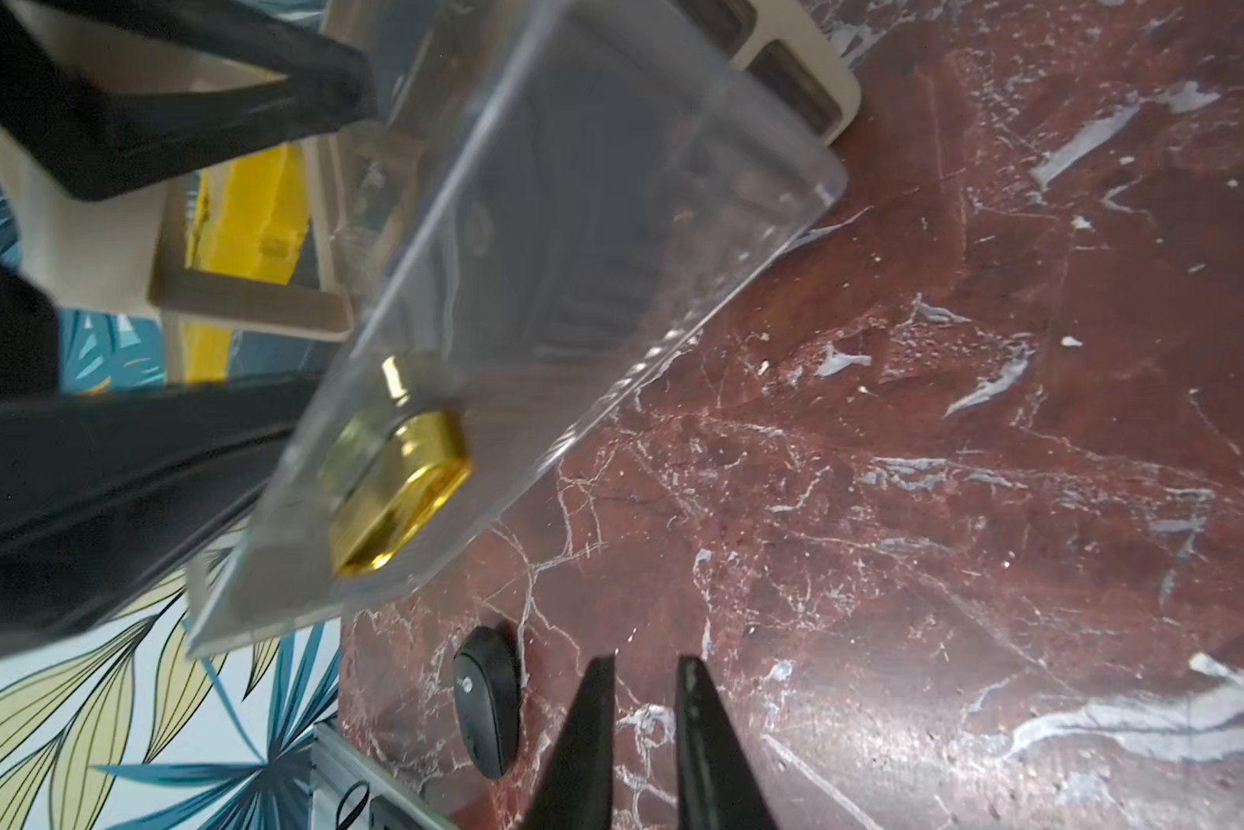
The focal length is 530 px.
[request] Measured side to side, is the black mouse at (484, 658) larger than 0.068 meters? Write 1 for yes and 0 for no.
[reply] 0
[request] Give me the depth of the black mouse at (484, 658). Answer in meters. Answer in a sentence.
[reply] From the lens, the black mouse at (484, 658) is about 0.389 meters away.
